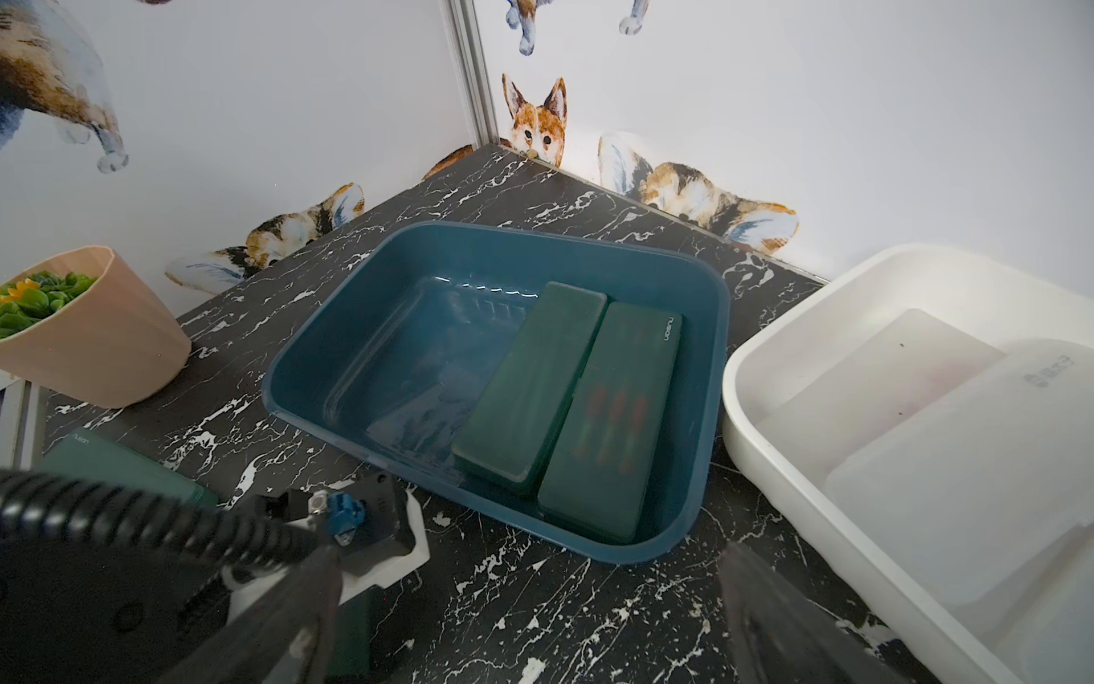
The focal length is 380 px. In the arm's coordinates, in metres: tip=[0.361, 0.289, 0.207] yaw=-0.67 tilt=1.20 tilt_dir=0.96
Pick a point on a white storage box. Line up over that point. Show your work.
White storage box: pixel (849, 310)
Where the gripper would land: (575, 657)
Error right in the picture ≈ 0.229 m
Error up in the picture ≈ 0.196 m
Picture right, in the arm's axes = (cos(yaw), sin(yaw)) = (cos(-0.67), sin(-0.67)) = (0.784, -0.621)
Picture up, in the arm's axes = (-sin(yaw), cos(yaw)) = (0.621, 0.784)
Move = error right * picture right + error up * picture up = 0.229 * (0.784, -0.621) + 0.196 * (0.621, 0.784) = (0.301, 0.011) m
Goal = tip + move = (0.361, 0.289) + (0.301, 0.011) = (0.662, 0.300) m
Distance to move = sqrt(0.301^2 + 0.011^2) = 0.301 m
Lined up already (within 0.02 m)? 0.301 >= 0.02, so no
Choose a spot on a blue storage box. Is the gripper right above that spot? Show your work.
Blue storage box: pixel (309, 366)
Where the gripper would land: (575, 657)
Error right in the picture ≈ -0.233 m
Error up in the picture ≈ 0.199 m
Picture right, in the arm's axes = (cos(yaw), sin(yaw)) = (cos(-0.67), sin(-0.67)) = (0.784, -0.621)
Picture up, in the arm's axes = (-sin(yaw), cos(yaw)) = (0.621, 0.784)
Move = error right * picture right + error up * picture up = -0.233 * (0.784, -0.621) + 0.199 * (0.621, 0.784) = (-0.059, 0.301) m
Goal = tip + move = (0.361, 0.289) + (-0.059, 0.301) = (0.302, 0.590) m
Distance to move = sqrt((-0.059)^2 + 0.301^2) = 0.307 m
Lined up (within 0.02 m)? 0.307 >= 0.02, so no
